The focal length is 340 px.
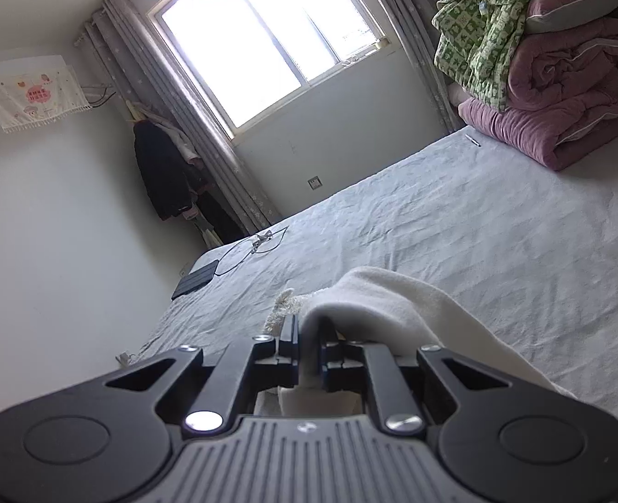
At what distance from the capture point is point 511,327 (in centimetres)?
41.4

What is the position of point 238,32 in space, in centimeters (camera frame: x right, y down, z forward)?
(-52.9, -164.6, 216.5)

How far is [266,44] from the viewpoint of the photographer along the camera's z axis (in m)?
2.19

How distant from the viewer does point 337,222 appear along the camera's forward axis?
3.851 ft

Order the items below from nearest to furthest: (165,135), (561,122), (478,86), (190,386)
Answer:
(190,386)
(561,122)
(478,86)
(165,135)

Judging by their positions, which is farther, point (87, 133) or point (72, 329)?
point (87, 133)

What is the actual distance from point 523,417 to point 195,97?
267.6cm

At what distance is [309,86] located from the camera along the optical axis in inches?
87.84

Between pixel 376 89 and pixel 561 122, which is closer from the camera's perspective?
pixel 561 122

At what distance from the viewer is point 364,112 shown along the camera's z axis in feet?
7.24

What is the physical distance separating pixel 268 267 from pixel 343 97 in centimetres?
155.5

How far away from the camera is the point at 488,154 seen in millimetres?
901

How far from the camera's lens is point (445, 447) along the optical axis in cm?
5.0

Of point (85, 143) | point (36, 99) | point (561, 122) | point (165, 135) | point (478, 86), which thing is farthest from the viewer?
point (165, 135)

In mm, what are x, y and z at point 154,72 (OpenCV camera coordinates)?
(-1157, -1330, 2120)

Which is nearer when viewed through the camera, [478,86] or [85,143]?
[478,86]

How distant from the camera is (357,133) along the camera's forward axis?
2282 millimetres

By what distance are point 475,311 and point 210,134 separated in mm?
2264

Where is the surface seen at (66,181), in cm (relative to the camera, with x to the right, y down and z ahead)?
(-155.3, -43.7, 175.4)

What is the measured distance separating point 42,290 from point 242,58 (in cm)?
209.9

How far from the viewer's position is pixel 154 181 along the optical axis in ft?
7.40

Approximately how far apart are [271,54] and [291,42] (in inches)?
7.03

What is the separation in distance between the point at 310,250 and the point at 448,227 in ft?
1.55
